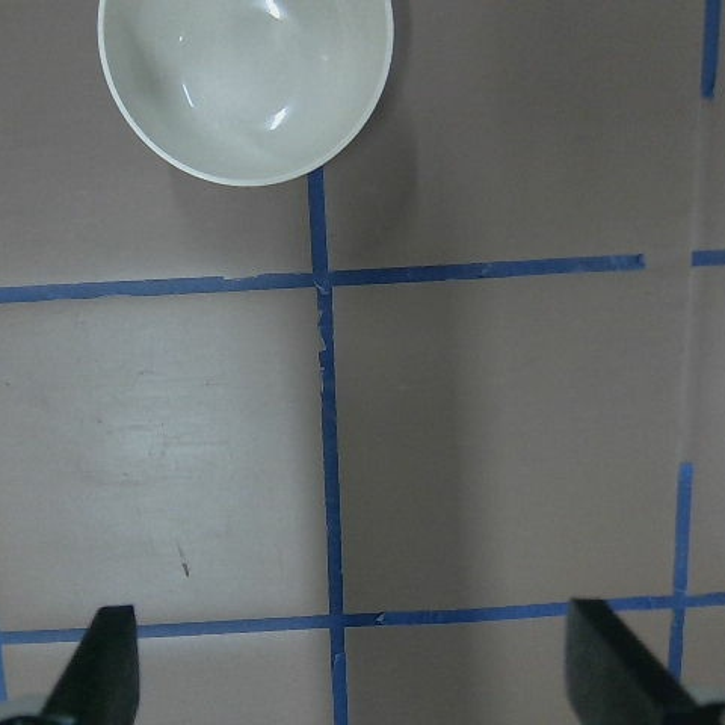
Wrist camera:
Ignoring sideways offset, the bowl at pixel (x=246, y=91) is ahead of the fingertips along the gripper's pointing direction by 288 mm.
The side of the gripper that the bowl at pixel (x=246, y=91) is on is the left.
